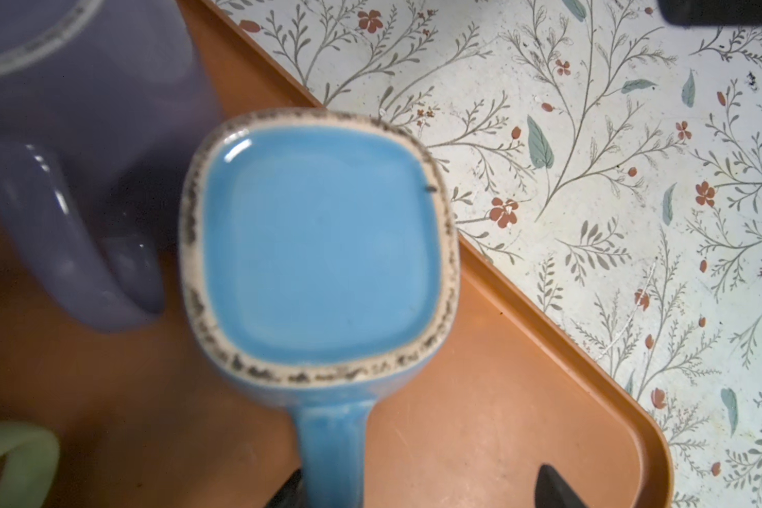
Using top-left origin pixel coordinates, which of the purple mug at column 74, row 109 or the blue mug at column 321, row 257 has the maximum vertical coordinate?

the blue mug

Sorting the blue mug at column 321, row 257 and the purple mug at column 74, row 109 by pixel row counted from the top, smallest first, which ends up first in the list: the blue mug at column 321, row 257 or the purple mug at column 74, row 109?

the purple mug

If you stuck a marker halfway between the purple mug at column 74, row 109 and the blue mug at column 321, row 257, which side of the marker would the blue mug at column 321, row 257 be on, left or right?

right

